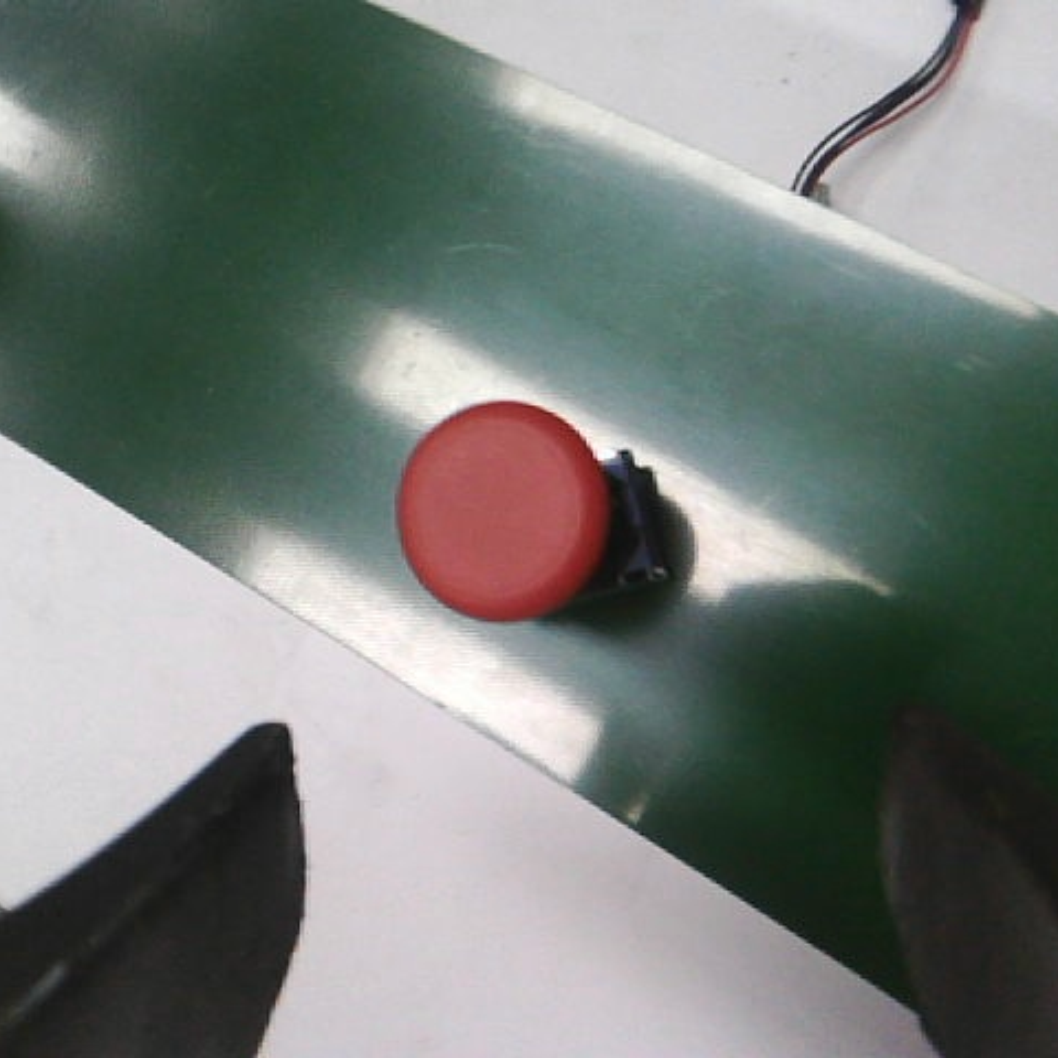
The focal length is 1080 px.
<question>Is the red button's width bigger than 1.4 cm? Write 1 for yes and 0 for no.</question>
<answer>1</answer>
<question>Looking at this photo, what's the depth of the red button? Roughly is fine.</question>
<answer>18 cm</answer>
